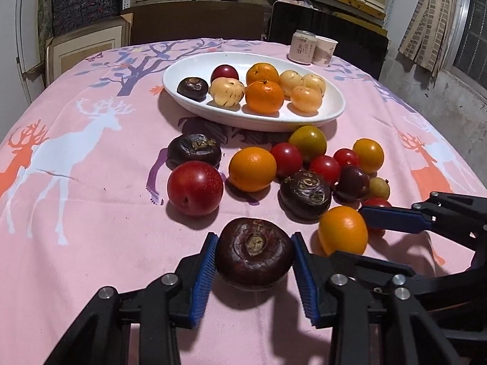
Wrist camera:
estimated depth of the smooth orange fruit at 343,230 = 13 centimetres
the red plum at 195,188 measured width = 4 centimetres
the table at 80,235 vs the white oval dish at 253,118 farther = the white oval dish
